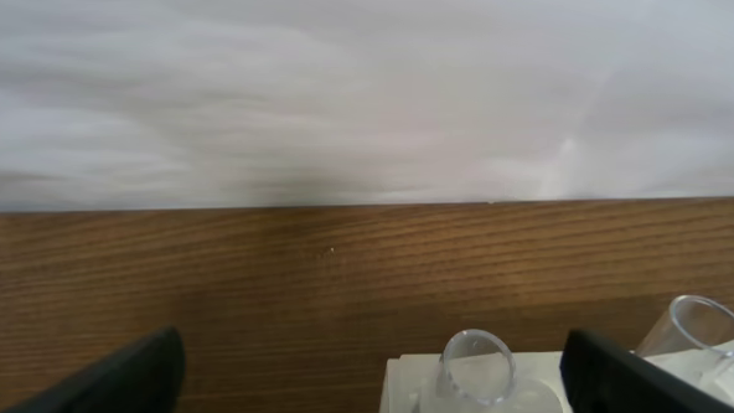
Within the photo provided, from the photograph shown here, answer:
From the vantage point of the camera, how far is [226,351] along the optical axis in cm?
22.2

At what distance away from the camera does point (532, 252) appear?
0.268m

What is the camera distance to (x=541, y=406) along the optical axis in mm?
121

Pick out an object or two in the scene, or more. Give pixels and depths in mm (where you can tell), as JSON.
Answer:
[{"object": "clear round-rimmed test tube", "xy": [477, 367]}, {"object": "white perforated plastic rack", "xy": [409, 396], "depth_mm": 127}, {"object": "brown wooden table", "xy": [291, 266], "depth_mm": 258}]

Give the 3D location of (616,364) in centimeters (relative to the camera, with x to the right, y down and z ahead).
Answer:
(4.8, 3.0, 7.6)

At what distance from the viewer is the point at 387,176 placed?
27.6 cm

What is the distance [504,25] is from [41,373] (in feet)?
0.990

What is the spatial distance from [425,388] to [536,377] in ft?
0.115

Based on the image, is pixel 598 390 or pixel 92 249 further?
pixel 92 249

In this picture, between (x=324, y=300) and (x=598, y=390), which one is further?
(x=324, y=300)

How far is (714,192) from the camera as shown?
0.303 meters

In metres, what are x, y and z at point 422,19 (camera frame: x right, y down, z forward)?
(0.027, -0.092, 0.195)

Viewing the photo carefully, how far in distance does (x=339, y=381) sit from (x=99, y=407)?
15.6 centimetres

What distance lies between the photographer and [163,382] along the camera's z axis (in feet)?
0.299

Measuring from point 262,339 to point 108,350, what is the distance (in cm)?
8.4

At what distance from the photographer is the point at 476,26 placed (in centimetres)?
19.9

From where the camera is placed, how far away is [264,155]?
25.8 cm
